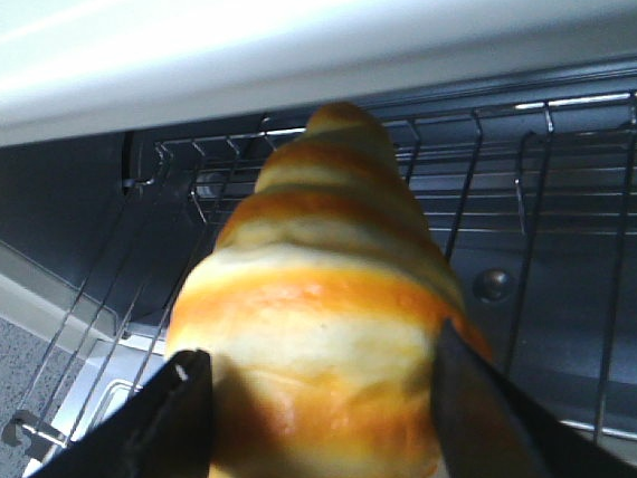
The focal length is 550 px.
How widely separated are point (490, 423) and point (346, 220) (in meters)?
0.049

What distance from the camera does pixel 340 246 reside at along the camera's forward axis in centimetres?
11.1

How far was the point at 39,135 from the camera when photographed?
0.103 metres

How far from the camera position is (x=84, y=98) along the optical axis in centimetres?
8.3

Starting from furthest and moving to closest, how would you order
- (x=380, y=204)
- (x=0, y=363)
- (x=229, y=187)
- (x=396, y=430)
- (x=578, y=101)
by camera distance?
(x=0, y=363), (x=229, y=187), (x=578, y=101), (x=380, y=204), (x=396, y=430)

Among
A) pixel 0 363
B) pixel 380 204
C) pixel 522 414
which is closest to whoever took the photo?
pixel 522 414

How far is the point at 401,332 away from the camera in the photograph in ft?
0.348

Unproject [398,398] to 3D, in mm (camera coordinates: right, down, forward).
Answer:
(15, 30, 105)

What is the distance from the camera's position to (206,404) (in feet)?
0.356

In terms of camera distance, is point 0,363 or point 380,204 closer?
point 380,204

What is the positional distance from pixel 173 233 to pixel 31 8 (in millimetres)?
232

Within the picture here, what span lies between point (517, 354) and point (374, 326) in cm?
12.5

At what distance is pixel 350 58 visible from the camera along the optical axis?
0.197ft

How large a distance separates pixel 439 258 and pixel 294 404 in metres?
0.050

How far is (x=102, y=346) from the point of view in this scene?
294mm

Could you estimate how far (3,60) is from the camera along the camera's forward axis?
88 millimetres

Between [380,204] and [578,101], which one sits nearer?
[380,204]

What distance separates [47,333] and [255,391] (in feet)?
0.688

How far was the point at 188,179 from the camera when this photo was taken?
311mm

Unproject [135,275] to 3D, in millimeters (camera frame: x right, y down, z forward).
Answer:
(-98, 19, 293)

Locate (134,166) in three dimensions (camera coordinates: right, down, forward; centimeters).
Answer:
(-9.6, -3.8, 28.7)

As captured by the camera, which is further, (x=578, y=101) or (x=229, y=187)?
(x=229, y=187)

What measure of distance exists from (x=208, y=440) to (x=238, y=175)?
0.218 m
